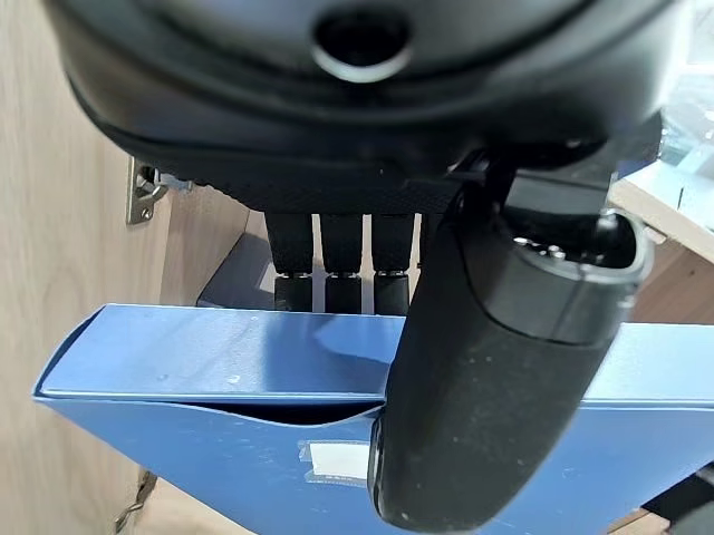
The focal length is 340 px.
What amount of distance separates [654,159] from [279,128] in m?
0.066

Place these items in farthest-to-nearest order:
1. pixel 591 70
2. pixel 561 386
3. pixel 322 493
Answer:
pixel 322 493 → pixel 561 386 → pixel 591 70

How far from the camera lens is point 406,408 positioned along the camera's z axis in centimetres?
8.9

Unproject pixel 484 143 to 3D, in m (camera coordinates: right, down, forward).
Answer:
(0.019, -0.023, 0.056)

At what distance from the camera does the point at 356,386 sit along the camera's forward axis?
4.09 inches

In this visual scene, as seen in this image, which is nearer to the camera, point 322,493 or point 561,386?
point 561,386

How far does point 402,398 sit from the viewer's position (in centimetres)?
9.0

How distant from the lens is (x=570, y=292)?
58 millimetres

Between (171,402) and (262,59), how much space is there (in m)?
0.101

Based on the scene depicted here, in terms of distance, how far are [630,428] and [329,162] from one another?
0.143 m

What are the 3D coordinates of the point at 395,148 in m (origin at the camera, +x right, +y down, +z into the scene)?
(0.004, -0.022, 0.057)

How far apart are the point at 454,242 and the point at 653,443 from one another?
0.141 metres

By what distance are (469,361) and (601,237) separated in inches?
1.35

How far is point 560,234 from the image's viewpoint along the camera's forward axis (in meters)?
0.062

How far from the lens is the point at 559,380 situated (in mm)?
71

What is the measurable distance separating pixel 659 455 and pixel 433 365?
0.146 meters

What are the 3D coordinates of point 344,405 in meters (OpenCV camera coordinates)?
(-0.009, 0.038, 0.104)

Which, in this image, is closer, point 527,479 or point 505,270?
point 505,270

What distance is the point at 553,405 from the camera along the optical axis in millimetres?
75

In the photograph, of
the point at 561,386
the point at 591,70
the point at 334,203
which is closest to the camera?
the point at 591,70

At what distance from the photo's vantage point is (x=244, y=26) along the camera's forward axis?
0.140ft

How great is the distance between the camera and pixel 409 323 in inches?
3.28

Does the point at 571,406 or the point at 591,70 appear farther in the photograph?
the point at 571,406
